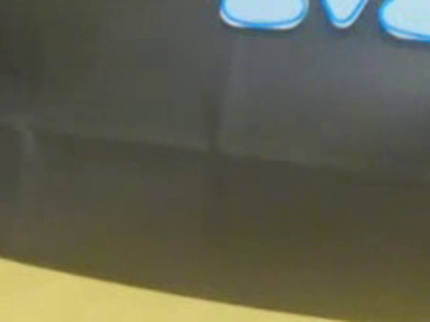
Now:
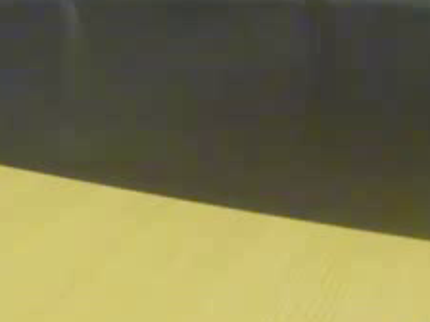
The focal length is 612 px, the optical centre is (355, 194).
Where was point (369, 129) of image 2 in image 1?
[246, 238]
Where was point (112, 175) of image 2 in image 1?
[53, 262]
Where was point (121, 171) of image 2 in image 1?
[61, 259]
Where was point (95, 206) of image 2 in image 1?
[56, 286]
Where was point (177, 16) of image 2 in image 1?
[113, 149]
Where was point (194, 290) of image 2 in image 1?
out of view
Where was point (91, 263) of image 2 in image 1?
out of view
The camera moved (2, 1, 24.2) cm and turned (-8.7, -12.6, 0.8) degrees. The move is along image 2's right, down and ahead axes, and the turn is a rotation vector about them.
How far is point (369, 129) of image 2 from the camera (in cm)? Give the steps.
Same point in image 1: (246, 238)
Lens distortion: too large to triangulate
Depth by eye ≈ 50.5 cm
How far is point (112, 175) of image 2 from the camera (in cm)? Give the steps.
Same point in image 1: (53, 262)
Lens distortion: too large to triangulate
Depth by eye ≈ 61.9 cm
